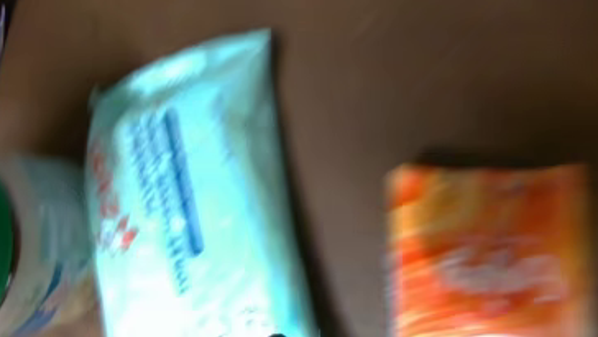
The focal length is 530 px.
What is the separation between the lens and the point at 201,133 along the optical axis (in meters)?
0.18

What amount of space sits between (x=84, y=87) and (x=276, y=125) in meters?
0.09

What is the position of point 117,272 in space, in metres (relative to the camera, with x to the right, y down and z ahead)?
(-0.062, 0.035, 0.179)

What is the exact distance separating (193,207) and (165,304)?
34 mm

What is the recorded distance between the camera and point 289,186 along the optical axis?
0.643 feet

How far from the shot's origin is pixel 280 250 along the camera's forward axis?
6.75 inches

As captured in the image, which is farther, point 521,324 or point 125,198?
point 125,198

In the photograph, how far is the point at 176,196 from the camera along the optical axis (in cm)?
17.5

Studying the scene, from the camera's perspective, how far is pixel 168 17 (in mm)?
216

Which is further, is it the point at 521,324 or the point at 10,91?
the point at 10,91

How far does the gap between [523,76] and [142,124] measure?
0.427ft

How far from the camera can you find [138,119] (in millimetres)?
182

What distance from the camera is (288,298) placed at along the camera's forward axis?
16.8cm

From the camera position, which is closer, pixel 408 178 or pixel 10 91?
pixel 408 178

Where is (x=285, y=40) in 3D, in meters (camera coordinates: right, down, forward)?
(-0.005, -0.048, 0.203)

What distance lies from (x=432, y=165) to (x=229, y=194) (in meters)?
0.07

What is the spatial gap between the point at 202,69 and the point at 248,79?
0.02m

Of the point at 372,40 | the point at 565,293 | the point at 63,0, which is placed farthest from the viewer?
the point at 63,0

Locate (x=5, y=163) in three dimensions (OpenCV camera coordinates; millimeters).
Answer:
(-90, -1, 162)

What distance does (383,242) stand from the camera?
186 mm

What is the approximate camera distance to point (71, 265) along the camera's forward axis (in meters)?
0.17

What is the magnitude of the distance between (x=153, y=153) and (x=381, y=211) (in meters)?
0.08

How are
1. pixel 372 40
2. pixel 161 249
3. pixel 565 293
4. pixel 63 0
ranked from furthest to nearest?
pixel 63 0 → pixel 372 40 → pixel 161 249 → pixel 565 293
